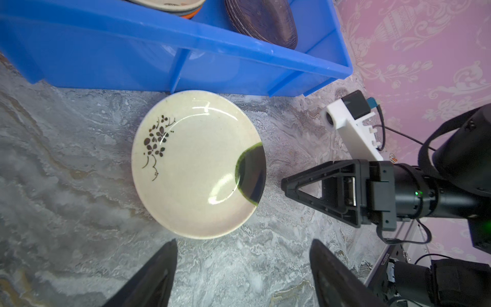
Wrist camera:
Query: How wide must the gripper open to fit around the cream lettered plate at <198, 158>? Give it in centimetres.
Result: 14.9 centimetres
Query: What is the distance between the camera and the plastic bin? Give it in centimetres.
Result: 10.8 centimetres
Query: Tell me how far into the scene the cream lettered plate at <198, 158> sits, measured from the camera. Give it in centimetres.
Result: 19.7 centimetres
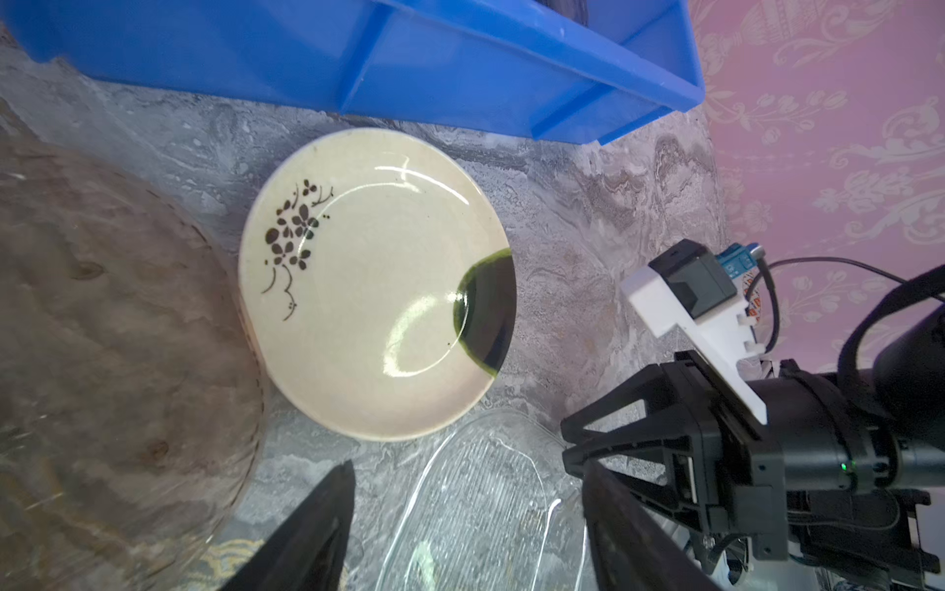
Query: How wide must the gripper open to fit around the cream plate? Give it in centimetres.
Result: 14.8 centimetres
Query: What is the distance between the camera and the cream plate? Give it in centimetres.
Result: 18.2 centimetres
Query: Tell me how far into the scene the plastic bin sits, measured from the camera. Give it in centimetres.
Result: 16.7 centimetres
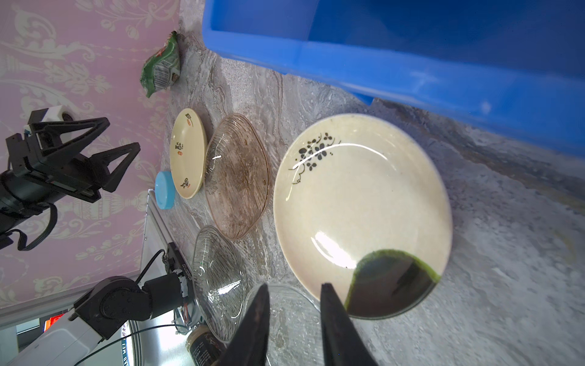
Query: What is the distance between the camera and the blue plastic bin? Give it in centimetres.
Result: 5.3 centimetres
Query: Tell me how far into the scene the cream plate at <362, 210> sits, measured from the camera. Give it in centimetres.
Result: 17.0 centimetres
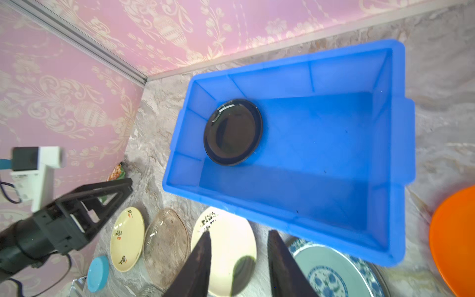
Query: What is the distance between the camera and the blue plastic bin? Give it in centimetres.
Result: 28.4 centimetres
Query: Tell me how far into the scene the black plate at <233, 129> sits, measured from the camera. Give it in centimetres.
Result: 38.7 centimetres
